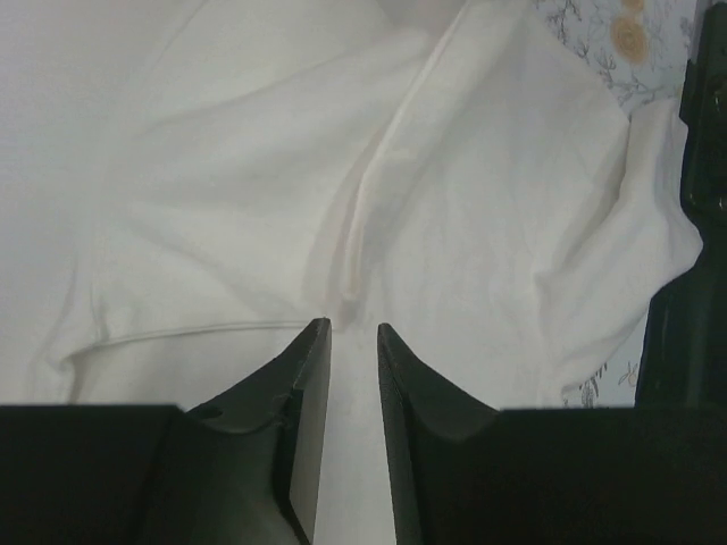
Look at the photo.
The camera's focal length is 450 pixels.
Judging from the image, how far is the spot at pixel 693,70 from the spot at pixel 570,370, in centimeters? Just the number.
28.6
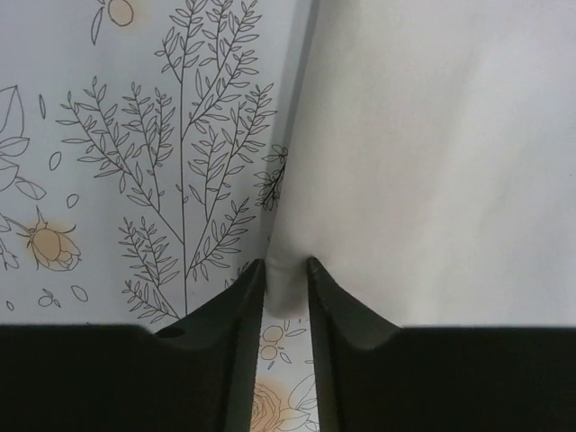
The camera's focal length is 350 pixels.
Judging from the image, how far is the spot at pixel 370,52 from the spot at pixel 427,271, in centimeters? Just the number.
9.5
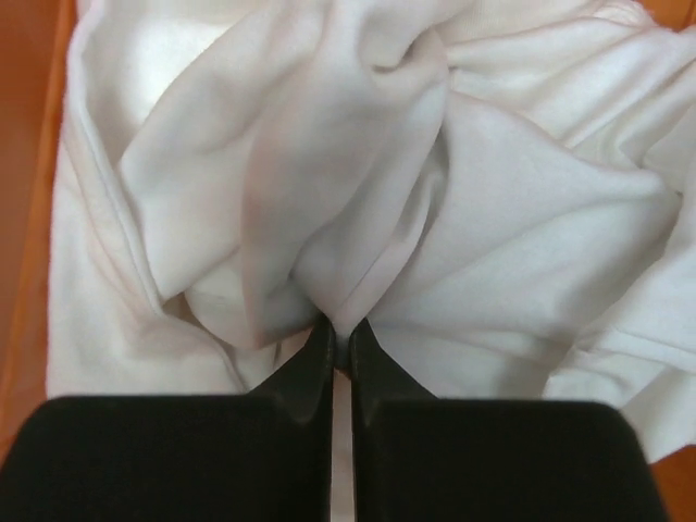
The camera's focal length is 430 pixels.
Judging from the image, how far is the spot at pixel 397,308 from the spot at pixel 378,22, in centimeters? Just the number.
7.9
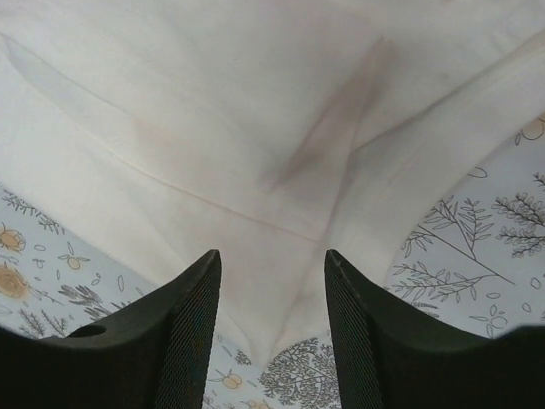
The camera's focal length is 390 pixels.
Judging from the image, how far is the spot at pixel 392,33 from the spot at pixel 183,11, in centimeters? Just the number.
9.6
